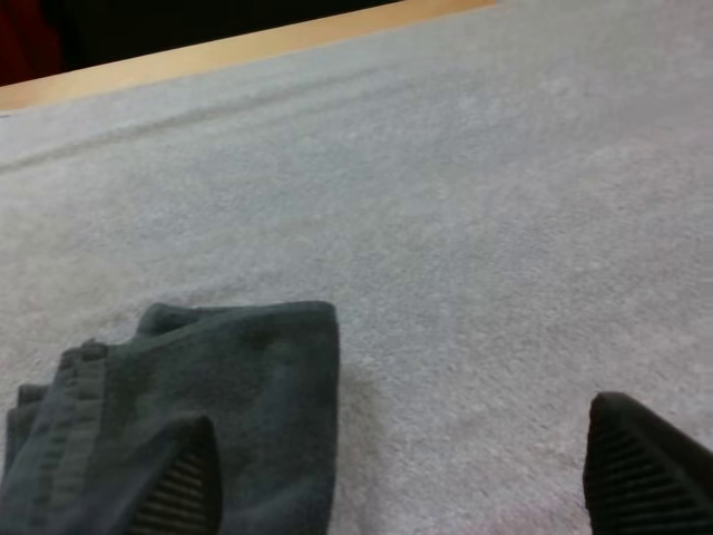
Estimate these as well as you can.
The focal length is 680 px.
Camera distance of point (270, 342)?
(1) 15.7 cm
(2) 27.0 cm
2
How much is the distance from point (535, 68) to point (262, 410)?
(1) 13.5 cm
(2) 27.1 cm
2
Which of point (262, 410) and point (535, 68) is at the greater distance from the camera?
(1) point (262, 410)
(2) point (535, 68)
2
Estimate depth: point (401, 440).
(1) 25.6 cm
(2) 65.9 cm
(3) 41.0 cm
1
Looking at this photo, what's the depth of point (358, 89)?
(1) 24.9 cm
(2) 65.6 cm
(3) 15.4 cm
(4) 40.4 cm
4
